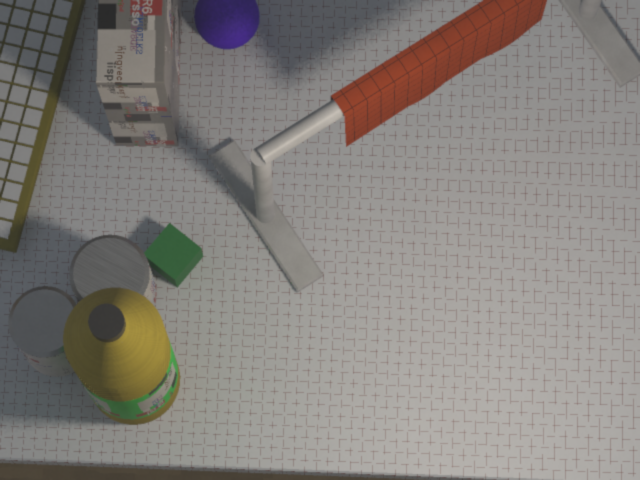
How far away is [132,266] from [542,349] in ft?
1.331

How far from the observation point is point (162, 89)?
6.766 ft

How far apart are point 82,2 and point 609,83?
20.67 inches

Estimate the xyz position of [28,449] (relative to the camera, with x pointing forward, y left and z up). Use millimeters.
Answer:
(2196, 277, -199)

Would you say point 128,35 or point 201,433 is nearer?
point 128,35

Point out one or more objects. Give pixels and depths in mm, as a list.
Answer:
- bottle (122, 355): 1943 mm
- block (173, 255): 2196 mm

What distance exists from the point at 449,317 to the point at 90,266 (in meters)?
0.354

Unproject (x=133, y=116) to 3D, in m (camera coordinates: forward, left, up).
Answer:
(2.152, 0.174, 0.115)

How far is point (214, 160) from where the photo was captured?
2.245m

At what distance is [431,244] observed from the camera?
2.240 meters

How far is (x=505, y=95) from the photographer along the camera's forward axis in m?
2.272

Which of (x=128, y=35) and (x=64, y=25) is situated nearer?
(x=128, y=35)

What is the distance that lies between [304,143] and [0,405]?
388 mm

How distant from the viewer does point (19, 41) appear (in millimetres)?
2264

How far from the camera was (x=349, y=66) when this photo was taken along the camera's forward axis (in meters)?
2.278

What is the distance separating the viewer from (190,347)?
221.8cm

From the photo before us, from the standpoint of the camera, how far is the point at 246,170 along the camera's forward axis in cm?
224.3
